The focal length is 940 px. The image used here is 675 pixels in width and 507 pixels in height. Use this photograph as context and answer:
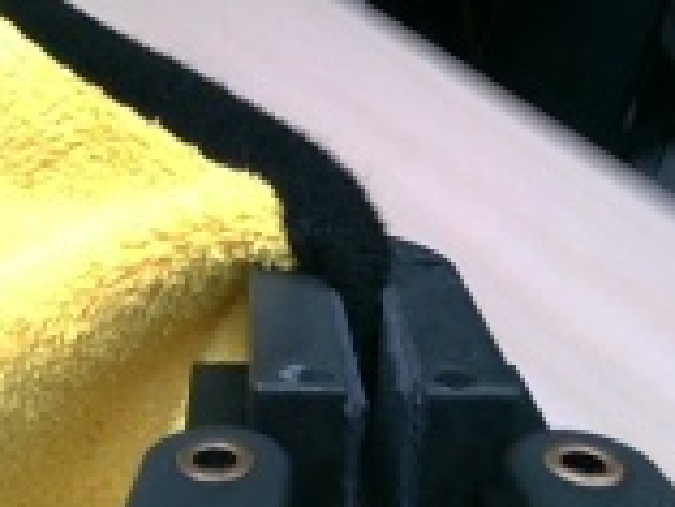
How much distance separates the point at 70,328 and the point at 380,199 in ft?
1.52

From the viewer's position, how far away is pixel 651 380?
489mm

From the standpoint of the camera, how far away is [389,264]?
0.333ft

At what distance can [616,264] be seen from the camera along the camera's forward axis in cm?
56.0

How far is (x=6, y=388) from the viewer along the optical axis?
0.10 metres

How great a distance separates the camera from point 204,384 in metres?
0.09

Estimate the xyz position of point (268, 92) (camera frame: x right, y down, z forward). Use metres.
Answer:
(-0.048, -0.109, 0.630)

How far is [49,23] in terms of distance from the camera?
15.0cm

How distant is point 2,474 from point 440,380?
2.47 inches

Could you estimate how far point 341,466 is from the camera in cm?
7.7

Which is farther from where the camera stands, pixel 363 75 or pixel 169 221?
pixel 363 75

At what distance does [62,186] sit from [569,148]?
561mm

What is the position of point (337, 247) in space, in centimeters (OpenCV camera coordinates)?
(0.0, -0.1, 10.0)

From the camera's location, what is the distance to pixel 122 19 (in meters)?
0.67

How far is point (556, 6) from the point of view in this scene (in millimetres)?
1705

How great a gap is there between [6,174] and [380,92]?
0.54 m

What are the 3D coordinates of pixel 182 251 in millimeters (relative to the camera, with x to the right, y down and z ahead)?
(-18, 0, 105)

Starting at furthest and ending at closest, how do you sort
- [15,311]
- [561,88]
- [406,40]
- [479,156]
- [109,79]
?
[561,88] > [406,40] > [479,156] > [109,79] > [15,311]

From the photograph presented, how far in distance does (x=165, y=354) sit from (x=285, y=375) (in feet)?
0.12

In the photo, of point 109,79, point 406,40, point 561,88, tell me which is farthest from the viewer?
point 561,88

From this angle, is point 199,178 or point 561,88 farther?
point 561,88

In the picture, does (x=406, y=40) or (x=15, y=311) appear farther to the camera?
(x=406, y=40)

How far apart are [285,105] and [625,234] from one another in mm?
229
